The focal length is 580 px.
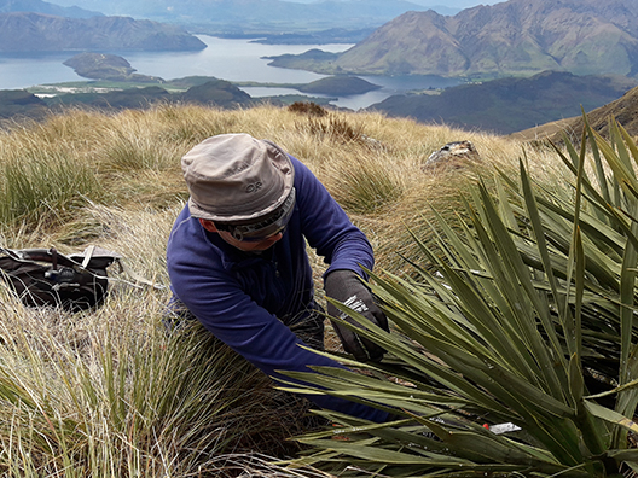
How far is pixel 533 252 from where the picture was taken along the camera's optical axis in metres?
2.09

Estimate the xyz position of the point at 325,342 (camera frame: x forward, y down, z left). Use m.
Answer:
(3.03, 0.53, -0.04)

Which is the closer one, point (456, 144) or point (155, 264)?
point (155, 264)

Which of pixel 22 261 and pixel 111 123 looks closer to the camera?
pixel 22 261

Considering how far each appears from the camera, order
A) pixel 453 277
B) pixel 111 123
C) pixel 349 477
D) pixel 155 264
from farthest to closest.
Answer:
pixel 111 123
pixel 155 264
pixel 349 477
pixel 453 277

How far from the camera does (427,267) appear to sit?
344cm

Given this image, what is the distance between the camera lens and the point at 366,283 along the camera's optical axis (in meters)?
2.20

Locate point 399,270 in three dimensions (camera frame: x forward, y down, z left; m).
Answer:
(3.59, 0.20, -0.50)

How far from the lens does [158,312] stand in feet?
9.16

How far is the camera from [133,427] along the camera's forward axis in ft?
6.64

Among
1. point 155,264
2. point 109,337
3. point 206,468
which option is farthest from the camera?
point 155,264

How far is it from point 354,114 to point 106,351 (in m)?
12.1

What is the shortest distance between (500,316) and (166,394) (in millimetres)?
1289

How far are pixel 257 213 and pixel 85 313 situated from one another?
195 centimetres

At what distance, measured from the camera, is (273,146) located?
94.6 inches

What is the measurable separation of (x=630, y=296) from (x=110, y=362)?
6.11 feet

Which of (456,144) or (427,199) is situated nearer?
(427,199)

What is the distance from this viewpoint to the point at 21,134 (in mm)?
8056

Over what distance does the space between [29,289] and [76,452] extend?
1.87 metres

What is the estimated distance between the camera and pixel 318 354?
206 centimetres

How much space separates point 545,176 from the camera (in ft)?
13.9

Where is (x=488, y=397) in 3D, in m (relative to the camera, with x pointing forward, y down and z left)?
(1.66, 0.45, -0.49)

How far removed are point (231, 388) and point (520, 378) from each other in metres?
1.33
